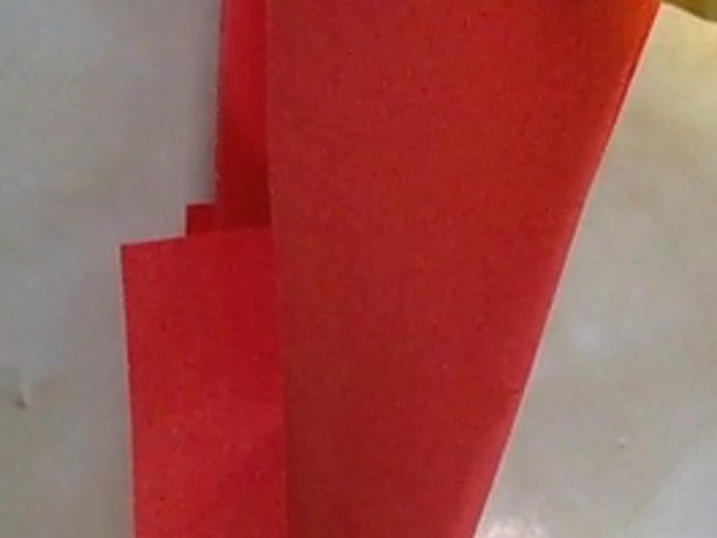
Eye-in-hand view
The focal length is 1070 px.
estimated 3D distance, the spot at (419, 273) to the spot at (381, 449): 18 millimetres
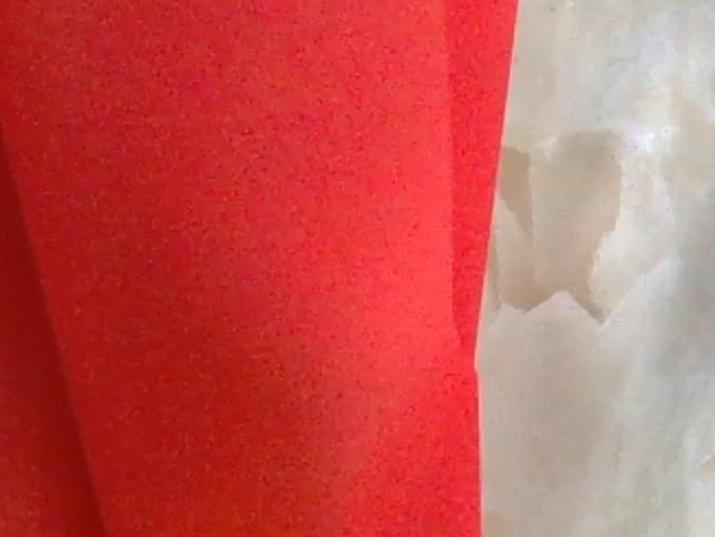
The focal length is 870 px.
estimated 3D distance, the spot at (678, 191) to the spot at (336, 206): 100 millimetres
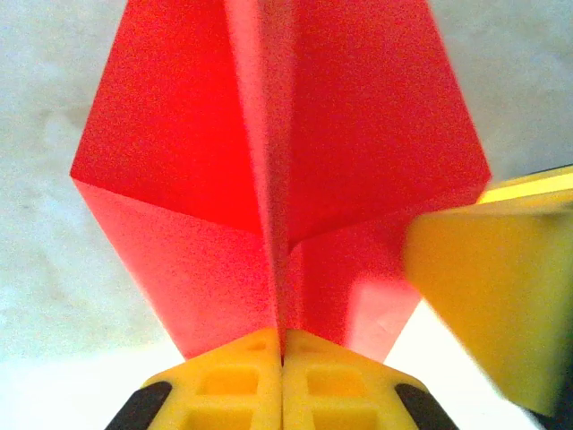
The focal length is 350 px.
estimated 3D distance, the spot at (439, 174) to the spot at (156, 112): 72 millimetres
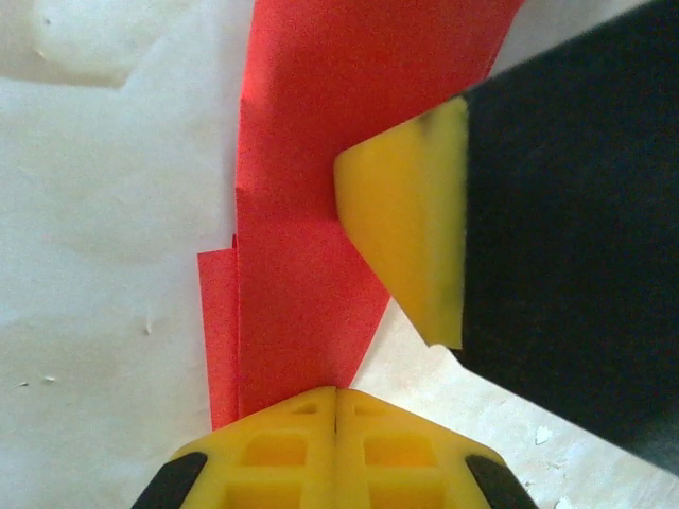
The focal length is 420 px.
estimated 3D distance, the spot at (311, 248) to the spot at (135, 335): 36 millimetres
